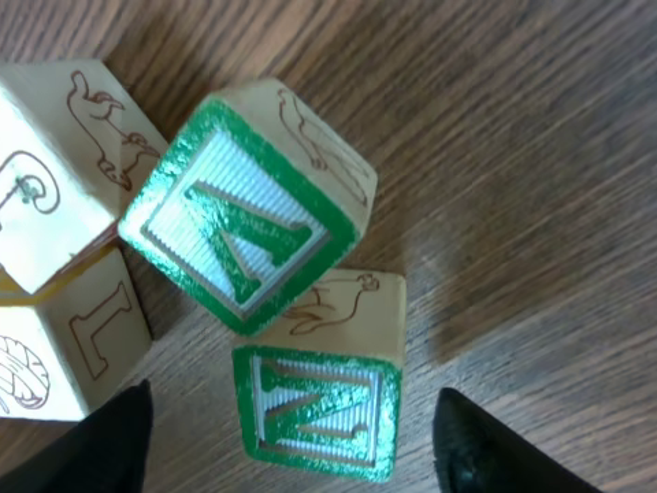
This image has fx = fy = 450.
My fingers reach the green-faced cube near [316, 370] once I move 0.4 centimetres to the right, 2.1 centimetres up and 1.2 centimetres back.
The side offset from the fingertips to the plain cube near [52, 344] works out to 4.8 centimetres to the left.
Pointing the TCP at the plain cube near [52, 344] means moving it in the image up.
